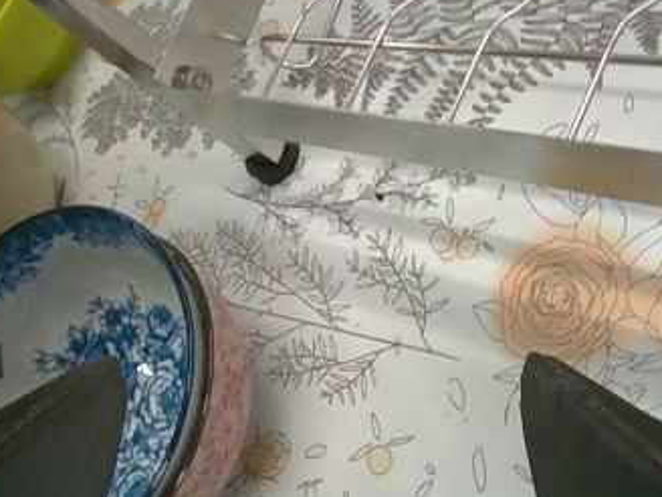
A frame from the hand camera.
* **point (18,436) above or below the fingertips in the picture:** Below.
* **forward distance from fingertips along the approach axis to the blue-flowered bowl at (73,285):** 10.3 centimetres.
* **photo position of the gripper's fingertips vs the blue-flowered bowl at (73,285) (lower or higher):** Lower.
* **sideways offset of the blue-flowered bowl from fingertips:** Left 9.3 centimetres.
